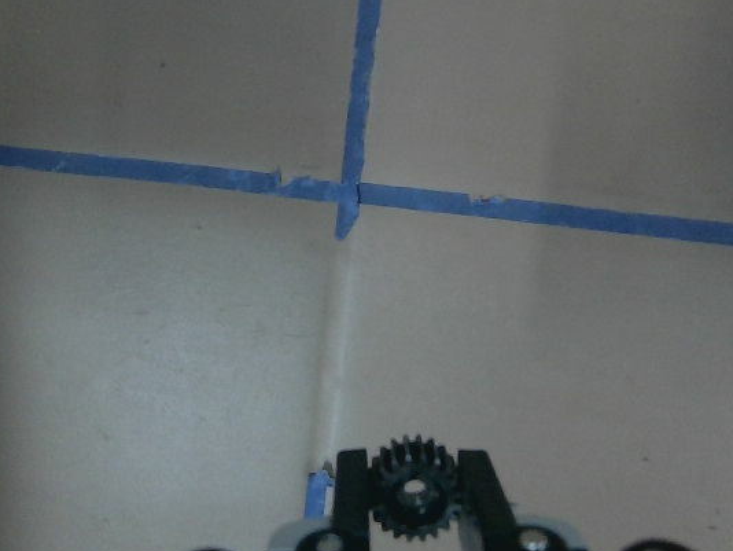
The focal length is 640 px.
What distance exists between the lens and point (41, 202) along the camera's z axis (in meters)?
0.310

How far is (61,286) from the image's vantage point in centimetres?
31.6

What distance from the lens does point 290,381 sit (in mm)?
314

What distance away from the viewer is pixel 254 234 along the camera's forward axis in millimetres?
304

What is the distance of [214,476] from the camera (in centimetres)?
32.4

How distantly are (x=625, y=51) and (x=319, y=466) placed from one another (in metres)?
0.241

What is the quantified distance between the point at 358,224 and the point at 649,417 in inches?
6.48

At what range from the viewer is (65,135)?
0.304m

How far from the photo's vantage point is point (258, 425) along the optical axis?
1.045 feet

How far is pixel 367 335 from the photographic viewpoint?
1.009ft

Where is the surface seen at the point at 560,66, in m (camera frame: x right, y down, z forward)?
(0.086, -0.093, 0.283)

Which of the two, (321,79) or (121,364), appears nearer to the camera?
(321,79)

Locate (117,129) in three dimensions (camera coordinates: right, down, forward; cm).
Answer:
(-11.8, -6.9, 30.2)

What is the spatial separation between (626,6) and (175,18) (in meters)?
0.203

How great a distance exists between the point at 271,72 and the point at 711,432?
0.266m

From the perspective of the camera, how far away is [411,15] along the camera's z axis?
284 millimetres

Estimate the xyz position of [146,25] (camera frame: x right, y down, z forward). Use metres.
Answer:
(-0.102, -0.116, 0.294)

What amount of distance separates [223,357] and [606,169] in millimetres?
201

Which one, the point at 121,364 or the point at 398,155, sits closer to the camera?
the point at 398,155

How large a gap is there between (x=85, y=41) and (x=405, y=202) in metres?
0.168
